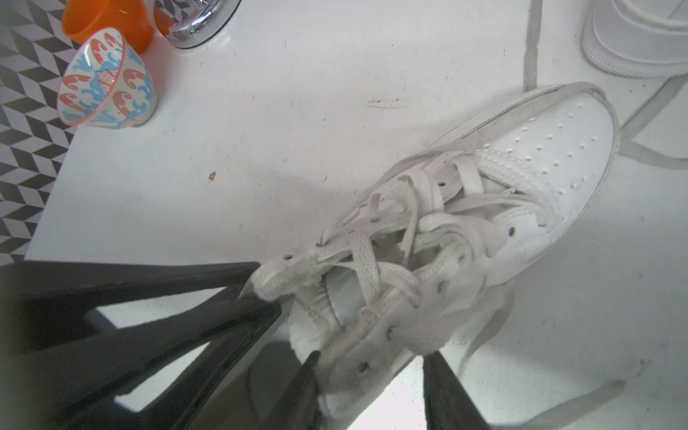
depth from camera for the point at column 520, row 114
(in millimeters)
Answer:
147 mm from the camera.
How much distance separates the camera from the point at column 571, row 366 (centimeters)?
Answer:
I'd estimate 14.3 cm.
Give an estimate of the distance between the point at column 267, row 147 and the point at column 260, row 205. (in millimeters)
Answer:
Straight line: 58 mm.
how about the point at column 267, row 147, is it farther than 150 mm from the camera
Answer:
Yes
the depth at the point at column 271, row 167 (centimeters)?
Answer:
Looks like 24.2 cm.
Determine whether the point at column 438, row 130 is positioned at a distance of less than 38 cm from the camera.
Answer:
Yes
